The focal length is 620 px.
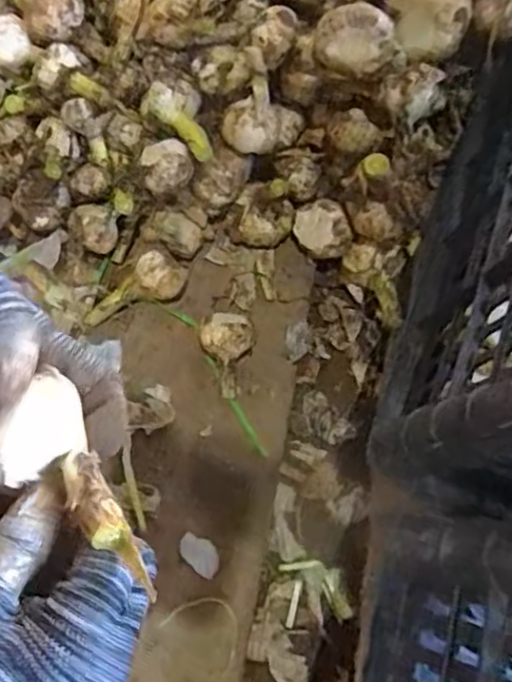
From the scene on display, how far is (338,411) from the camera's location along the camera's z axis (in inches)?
21.92

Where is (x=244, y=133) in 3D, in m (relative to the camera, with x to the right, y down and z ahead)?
(-0.012, -0.176, 0.514)

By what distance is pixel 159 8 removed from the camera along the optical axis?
490mm

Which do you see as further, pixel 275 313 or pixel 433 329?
pixel 275 313

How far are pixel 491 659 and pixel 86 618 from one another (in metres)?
0.181

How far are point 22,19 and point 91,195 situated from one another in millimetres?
169

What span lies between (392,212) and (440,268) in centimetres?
6.9

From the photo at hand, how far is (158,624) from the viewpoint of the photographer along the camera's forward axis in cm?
47.0

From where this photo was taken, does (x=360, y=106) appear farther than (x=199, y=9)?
Yes

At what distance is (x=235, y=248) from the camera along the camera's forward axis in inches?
22.41

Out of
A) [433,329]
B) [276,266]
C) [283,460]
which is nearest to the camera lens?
[433,329]

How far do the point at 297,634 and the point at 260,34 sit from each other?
46.5cm

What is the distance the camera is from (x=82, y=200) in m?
0.535

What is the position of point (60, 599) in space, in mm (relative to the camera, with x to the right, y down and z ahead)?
(-72, 93, 223)

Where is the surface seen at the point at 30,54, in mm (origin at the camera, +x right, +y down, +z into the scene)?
(-202, -259, 510)

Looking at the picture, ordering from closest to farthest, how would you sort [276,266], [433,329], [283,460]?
[433,329], [283,460], [276,266]

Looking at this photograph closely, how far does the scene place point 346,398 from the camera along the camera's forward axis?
564 mm

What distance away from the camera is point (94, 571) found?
22.9 cm

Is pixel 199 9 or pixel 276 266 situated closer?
pixel 199 9

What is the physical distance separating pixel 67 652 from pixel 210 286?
384mm

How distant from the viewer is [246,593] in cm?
48.6

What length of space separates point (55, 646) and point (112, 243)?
0.374 metres

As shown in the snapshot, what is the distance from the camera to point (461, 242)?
1.563 ft
